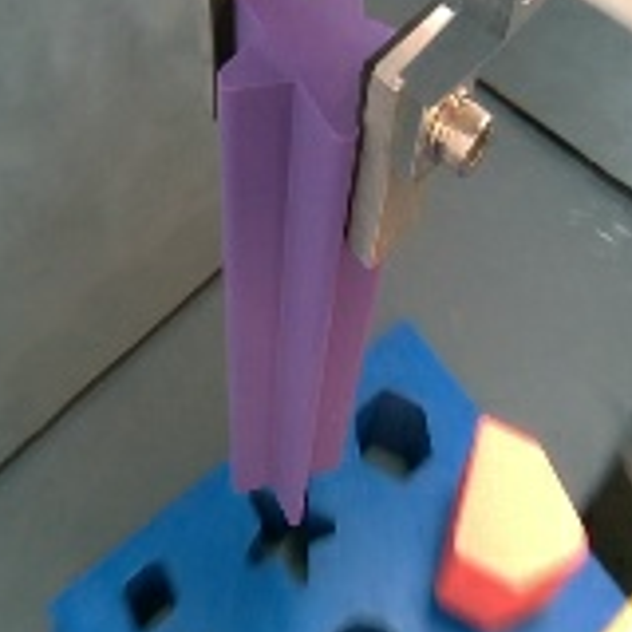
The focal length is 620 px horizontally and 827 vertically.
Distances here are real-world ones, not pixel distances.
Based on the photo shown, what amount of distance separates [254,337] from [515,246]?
340 millimetres

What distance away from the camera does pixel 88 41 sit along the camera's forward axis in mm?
381

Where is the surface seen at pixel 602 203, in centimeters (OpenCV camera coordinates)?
(22.5, -6.7, 50.3)

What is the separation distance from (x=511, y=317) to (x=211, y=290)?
0.212 m

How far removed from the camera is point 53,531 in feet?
1.157

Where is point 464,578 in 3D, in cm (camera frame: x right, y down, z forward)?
(6.1, 8.2, 26.8)

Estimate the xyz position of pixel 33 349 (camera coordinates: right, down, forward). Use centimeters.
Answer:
(-17.5, 1.6, 37.1)

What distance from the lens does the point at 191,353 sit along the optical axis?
0.416 meters

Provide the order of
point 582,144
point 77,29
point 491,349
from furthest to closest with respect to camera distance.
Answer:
point 582,144 → point 491,349 → point 77,29

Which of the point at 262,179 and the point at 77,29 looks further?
the point at 77,29

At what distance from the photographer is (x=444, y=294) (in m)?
0.453

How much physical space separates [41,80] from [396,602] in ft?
0.993

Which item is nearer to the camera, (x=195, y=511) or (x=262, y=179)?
(x=262, y=179)

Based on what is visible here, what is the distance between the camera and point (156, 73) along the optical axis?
407 millimetres

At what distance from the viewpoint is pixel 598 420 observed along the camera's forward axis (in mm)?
411

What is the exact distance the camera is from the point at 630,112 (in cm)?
50.2

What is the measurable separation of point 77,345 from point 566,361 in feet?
1.063

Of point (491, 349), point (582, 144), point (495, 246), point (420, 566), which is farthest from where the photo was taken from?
point (582, 144)

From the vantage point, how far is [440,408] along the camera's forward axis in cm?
34.9

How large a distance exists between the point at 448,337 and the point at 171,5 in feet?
0.840

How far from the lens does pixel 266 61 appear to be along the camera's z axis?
13.2 centimetres

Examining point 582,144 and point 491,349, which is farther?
point 582,144

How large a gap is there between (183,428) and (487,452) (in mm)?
192
